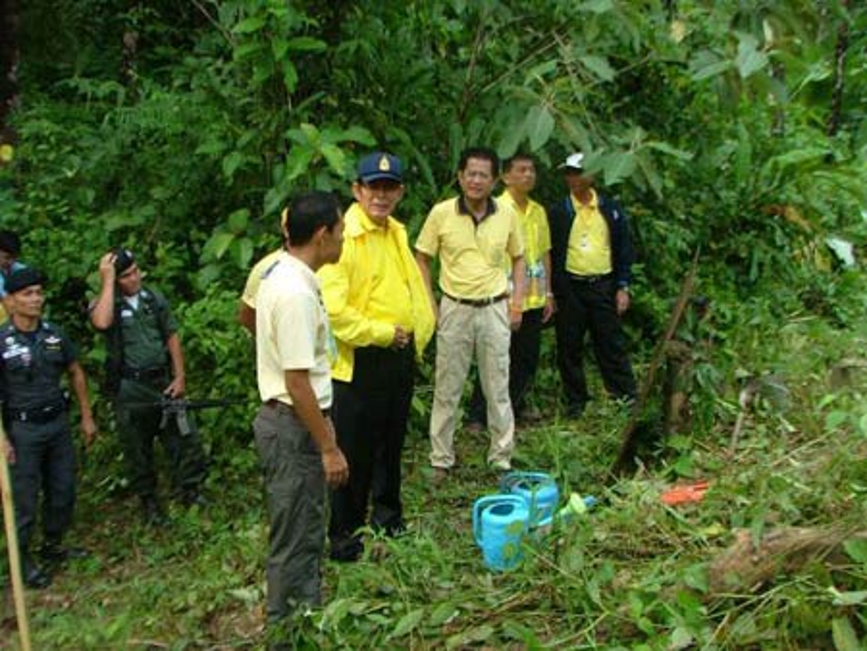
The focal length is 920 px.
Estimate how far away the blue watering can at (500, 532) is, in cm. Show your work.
Edge pixels: (500, 493), (500, 571)
Physical span ≈ 32.6 cm
Span in pixels = 571 − 493 = 78 px
Distance = focal length × physical span ÷ span in pixels = 920 × 32.6 ÷ 78 = 384.5 cm
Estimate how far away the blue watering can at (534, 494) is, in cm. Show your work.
Edge pixels: (500, 489), (559, 489)
Physical span ≈ 27.5 cm
Span in pixels = 559 − 500 = 59 px
Distance = focal length × physical span ÷ span in pixels = 920 × 27.5 ÷ 59 = 428.8 cm
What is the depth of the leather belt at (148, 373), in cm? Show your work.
Edge pixels: (121, 374), (169, 373)
Physical span ≈ 27.9 cm
Span in pixels = √((169 − 121)² + (374 − 373)²) = 48 px
Distance = focal length × physical span ÷ span in pixels = 920 × 27.9 ÷ 48 = 534.8 cm
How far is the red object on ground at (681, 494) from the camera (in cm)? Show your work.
Edge pixels: (660, 498), (708, 489)
Physical span ≈ 20.9 cm
Span in pixels = √((708 − 660)² + (498 − 489)²) = 49 px
Distance = focal length × physical span ÷ span in pixels = 920 × 20.9 ÷ 49 = 392.4 cm
